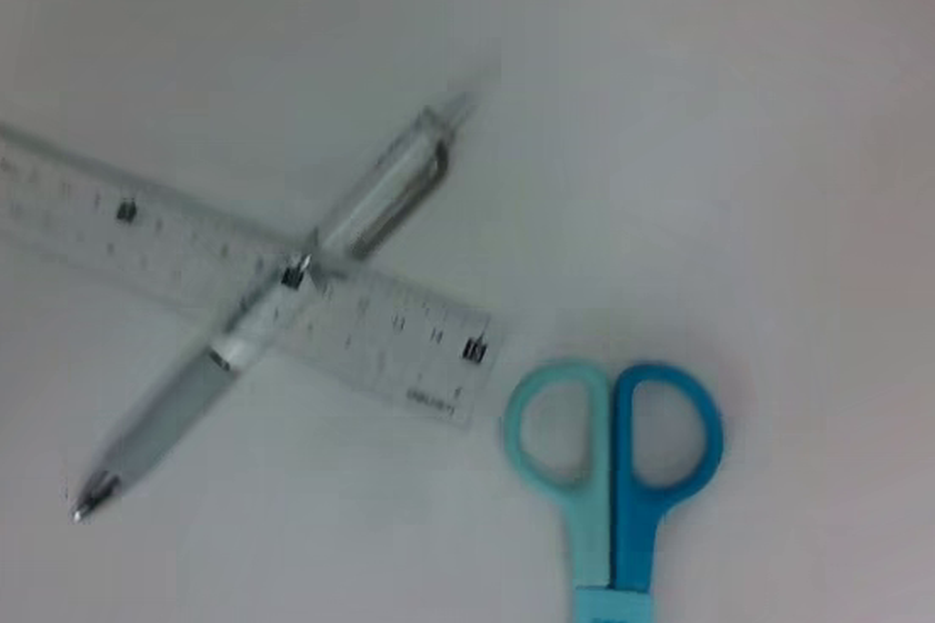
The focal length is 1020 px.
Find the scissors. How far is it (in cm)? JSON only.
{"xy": [614, 510], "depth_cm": 24.9}
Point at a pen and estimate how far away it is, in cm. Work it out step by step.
Position in the image: (414, 163)
Endpoints: (73, 515), (473, 104)
Size in pixels = √((473 − 73)² + (515 − 104)²) = 574 px
True size ≈ 14.9 cm
Depth = focal length × true size / size in pixels = 1020 × 14.9 / 574 = 26.5 cm
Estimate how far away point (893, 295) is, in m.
0.25
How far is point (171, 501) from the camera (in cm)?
26.5
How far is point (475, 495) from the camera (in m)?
0.26
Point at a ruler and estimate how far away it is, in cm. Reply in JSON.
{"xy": [387, 336], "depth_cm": 26.4}
